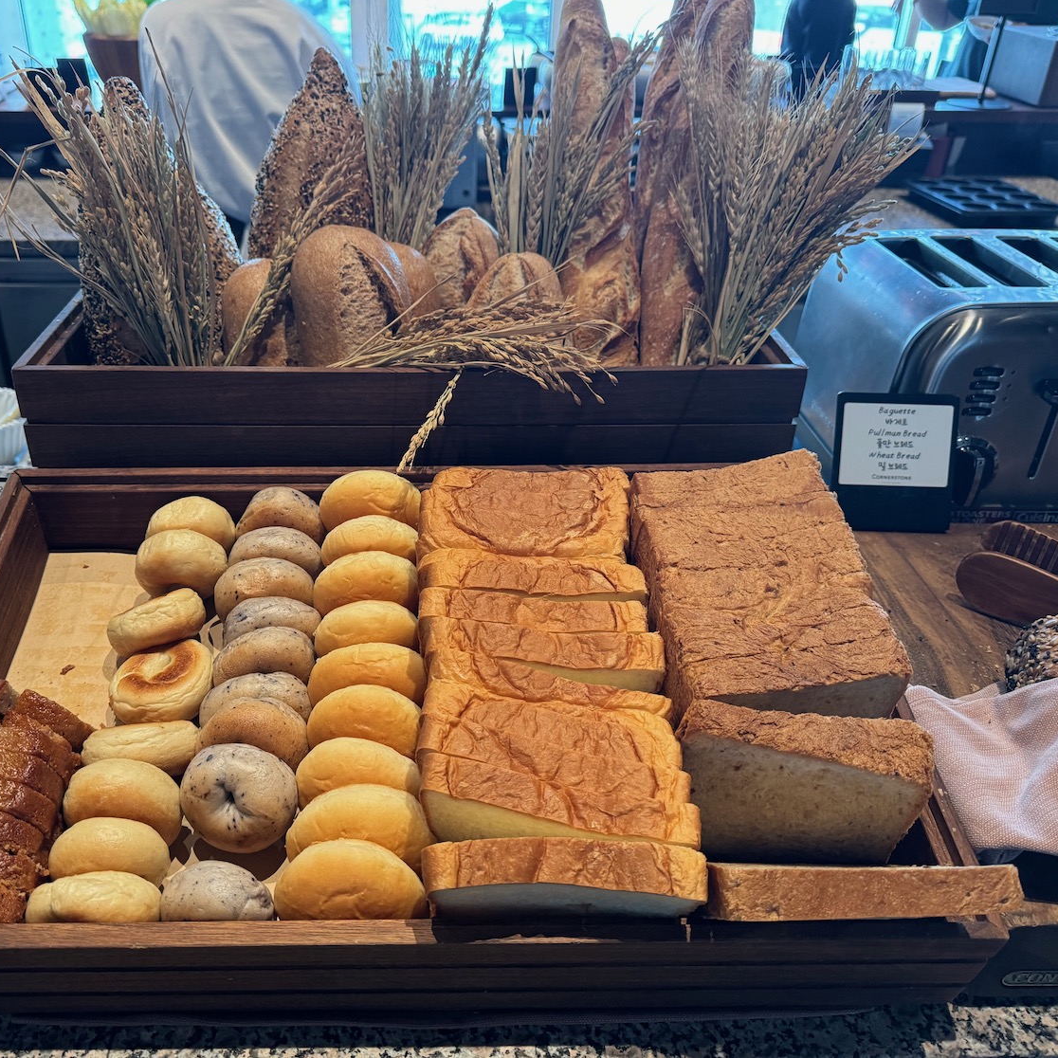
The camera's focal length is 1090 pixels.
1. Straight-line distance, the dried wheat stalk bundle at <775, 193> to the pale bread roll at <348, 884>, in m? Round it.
0.64 m
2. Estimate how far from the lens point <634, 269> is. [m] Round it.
1.02 m
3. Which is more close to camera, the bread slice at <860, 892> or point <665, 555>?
the bread slice at <860, 892>
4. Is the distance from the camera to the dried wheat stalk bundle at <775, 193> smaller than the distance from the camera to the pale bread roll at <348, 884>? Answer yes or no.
no
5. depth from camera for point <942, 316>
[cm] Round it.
99 cm
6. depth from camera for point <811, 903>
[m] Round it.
0.59 m
